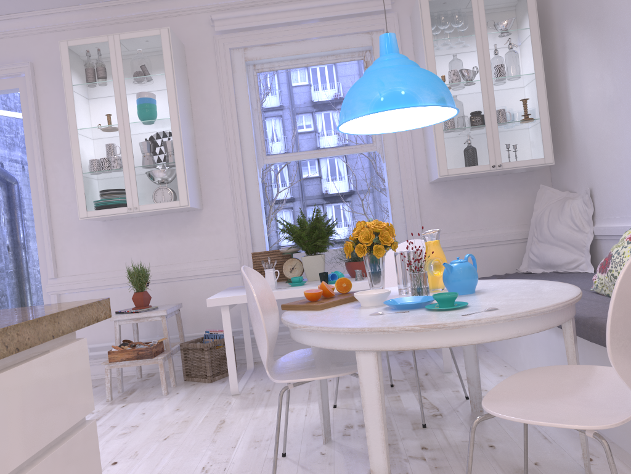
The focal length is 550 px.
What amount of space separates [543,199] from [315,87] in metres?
1.98

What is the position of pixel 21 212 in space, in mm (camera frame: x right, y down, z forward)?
(-2830, -235, 5267)

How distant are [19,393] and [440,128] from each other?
347 cm

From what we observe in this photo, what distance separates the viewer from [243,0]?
431 cm

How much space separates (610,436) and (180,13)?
13.2ft

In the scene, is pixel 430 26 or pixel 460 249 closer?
pixel 430 26

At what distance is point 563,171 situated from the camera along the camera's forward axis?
4024 millimetres

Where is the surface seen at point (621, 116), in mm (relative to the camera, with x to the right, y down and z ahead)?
(1773, -695, 3167)

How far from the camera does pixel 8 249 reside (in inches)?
201

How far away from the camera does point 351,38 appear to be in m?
4.33

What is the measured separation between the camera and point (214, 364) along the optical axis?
3818mm

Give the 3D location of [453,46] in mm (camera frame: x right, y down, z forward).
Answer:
(978, -1350, 3880)

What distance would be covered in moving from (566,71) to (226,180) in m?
2.60

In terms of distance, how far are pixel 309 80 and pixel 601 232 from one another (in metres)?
2.45

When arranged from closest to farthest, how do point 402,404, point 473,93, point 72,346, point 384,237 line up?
point 72,346, point 384,237, point 402,404, point 473,93

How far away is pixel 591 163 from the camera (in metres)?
3.58

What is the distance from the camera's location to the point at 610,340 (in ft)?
3.84

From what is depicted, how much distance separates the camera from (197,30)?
14.2 feet

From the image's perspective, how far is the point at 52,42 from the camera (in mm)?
4374

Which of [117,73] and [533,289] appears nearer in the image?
[533,289]

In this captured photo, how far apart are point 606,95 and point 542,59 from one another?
0.70 metres

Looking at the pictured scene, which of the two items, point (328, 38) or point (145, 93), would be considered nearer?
point (145, 93)

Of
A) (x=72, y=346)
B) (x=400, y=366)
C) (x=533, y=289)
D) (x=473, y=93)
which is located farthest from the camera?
(x=473, y=93)
